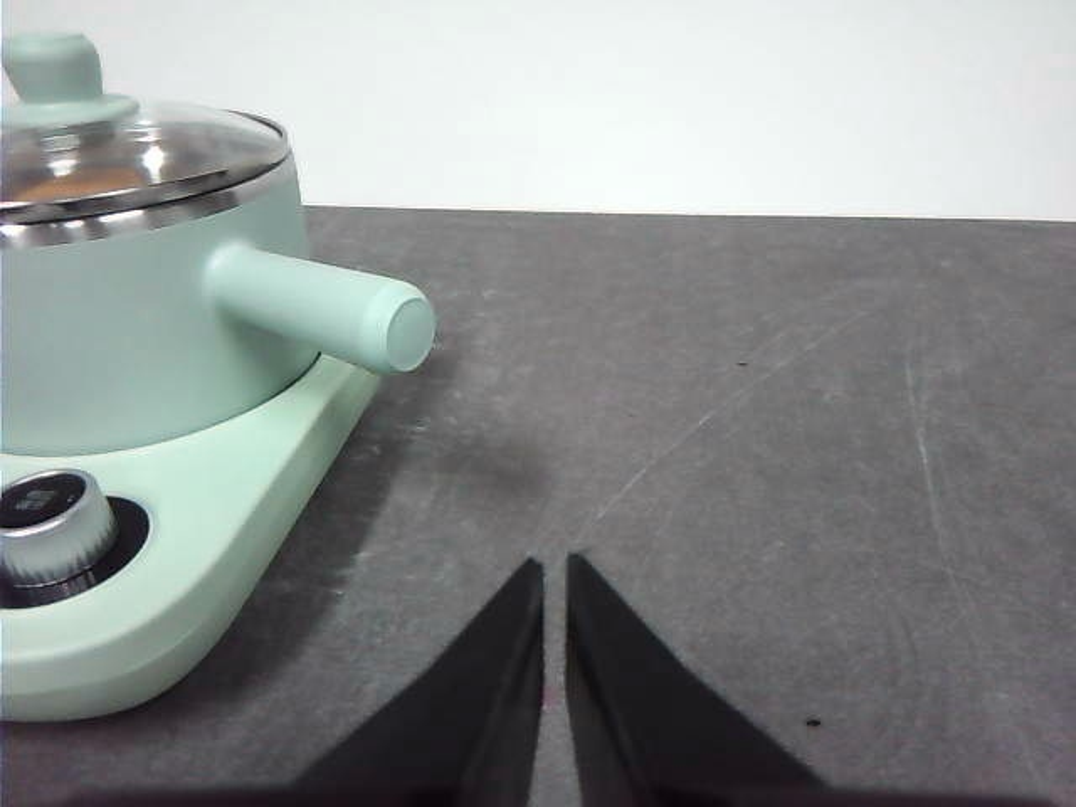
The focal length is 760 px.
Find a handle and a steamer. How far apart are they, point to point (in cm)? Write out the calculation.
Handle: at (321, 311), depth ~ 25.0 cm
Steamer: at (135, 337), depth ~ 26.8 cm
Gap in the image plane ~ 7.1 cm
Depth gap = 26.8 - 25.0 = 1.8 cm
Distance = sqrt(gap in the image plane**2 + depth gap**2) = sqrt(7.1**2 + 1.8**2) = 7.3 cm
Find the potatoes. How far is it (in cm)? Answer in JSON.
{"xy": [94, 180], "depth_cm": 25.1}
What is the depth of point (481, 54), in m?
0.657
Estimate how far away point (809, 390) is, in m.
0.434
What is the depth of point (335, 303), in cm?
24.8
